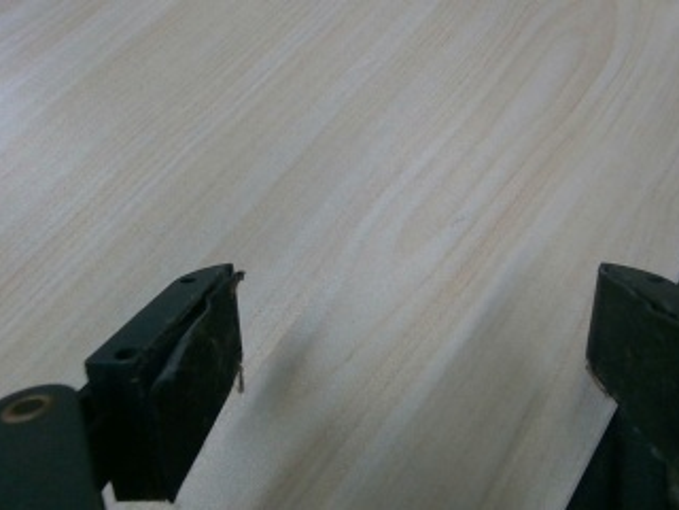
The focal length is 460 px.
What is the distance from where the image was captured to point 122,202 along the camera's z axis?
13.9 centimetres

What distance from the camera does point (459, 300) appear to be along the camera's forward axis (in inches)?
4.59

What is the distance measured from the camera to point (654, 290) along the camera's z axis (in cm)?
7.3

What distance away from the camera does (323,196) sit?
0.133 metres

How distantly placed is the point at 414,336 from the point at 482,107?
7.6cm

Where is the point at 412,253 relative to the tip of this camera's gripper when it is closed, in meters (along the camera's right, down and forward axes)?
(0.000, -0.007, 0.012)

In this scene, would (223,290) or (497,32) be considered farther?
(497,32)

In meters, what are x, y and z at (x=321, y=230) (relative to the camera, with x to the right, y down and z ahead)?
(-0.005, -0.007, 0.129)

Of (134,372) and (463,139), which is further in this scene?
(463,139)

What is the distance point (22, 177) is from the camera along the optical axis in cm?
14.7

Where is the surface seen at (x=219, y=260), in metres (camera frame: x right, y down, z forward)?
(-0.033, 0.001, 0.129)

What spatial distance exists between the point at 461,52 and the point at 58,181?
0.439 ft

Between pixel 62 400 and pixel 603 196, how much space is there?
13.2 centimetres

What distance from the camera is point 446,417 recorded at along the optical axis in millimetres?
106

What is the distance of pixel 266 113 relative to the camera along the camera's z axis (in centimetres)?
14.8

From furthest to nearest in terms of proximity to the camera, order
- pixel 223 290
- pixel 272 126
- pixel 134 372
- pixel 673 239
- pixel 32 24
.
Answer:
1. pixel 32 24
2. pixel 272 126
3. pixel 673 239
4. pixel 223 290
5. pixel 134 372

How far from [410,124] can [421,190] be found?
0.024m

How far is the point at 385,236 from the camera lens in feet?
0.413

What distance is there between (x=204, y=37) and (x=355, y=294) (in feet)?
0.360

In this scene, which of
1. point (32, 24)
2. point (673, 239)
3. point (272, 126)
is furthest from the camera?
point (32, 24)

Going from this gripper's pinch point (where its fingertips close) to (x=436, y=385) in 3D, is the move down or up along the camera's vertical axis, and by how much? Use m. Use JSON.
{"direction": "down", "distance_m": 0.025}

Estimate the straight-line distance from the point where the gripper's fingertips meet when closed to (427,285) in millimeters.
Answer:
9

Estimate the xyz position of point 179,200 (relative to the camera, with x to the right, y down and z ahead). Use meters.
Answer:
(-0.046, -0.016, 0.137)

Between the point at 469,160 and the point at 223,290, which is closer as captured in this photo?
the point at 223,290

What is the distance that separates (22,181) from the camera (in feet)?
0.480

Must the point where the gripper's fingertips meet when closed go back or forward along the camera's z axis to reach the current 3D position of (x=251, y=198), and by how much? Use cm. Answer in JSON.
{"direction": "forward", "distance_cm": 2.4}

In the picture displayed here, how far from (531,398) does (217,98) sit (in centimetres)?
12.9
